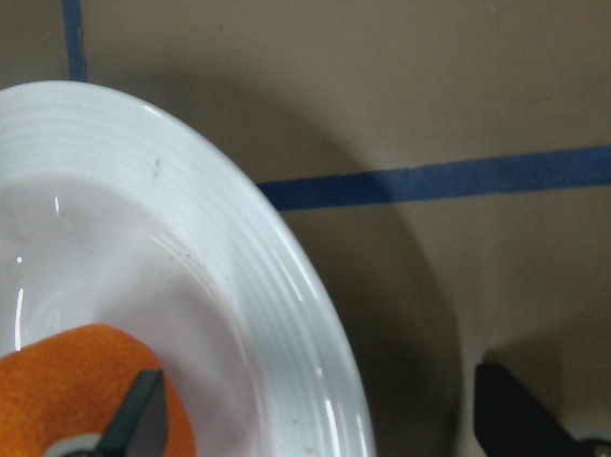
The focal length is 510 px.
> gripper needs to avoid the orange at column 60, row 389 — move left or right?
right
> Would the gripper's fingertips be short of the plate at column 82, row 207 after a 2 inches push forward?
no
> Toward the plate at column 82, row 207 in the image: is the orange at column 60, row 389 moved up or down?
up
